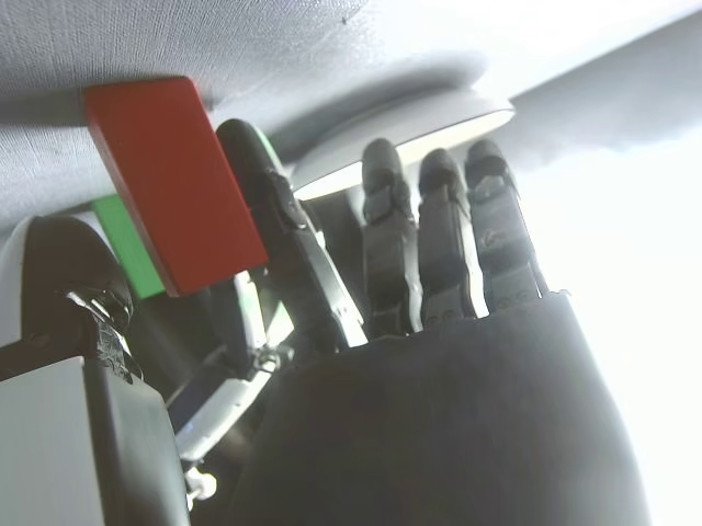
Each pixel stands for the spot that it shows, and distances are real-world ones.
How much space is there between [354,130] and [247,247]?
13.1 centimetres

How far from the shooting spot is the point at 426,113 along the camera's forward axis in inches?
7.97

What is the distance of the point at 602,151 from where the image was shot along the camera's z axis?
437mm

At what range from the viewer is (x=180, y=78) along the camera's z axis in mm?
104

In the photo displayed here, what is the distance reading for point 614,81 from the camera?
1.265 feet

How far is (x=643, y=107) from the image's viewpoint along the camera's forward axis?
0.387m

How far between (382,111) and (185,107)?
0.135m

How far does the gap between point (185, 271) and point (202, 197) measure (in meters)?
0.022

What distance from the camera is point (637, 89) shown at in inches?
14.92

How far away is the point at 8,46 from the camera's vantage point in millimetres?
66

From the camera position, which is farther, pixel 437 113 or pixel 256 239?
pixel 437 113

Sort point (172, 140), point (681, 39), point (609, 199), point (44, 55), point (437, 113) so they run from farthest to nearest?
point (609, 199) → point (681, 39) → point (437, 113) → point (172, 140) → point (44, 55)

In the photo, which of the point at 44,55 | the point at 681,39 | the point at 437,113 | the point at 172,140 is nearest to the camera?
the point at 44,55

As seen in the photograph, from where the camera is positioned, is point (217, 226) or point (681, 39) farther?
point (681, 39)

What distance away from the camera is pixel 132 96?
9.7 centimetres

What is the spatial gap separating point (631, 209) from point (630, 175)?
4.5 centimetres

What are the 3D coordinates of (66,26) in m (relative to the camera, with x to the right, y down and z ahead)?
(-0.060, -0.049, 0.067)

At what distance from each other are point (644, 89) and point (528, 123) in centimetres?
12.7

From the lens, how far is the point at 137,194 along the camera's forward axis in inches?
3.88

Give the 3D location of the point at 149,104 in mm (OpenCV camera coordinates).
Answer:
(-63, -49, 100)

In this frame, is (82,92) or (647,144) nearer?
(82,92)

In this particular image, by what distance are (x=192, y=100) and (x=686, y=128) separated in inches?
18.94

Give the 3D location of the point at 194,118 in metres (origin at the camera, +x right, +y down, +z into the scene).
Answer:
(-0.053, -0.048, 0.107)
